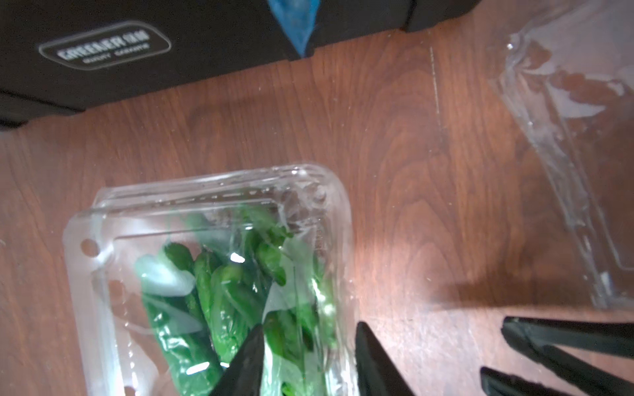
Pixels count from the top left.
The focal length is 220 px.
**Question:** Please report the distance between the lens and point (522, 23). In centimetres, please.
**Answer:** Roughly 12.1 cm

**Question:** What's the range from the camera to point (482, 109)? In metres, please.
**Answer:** Roughly 0.128 m

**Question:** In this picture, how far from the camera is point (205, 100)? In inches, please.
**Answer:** Roughly 6.3 in

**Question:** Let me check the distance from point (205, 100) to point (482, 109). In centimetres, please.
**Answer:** Roughly 17.9 cm

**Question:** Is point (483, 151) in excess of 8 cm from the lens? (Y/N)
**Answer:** Y

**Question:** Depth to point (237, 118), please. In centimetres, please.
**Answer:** Roughly 15.6 cm

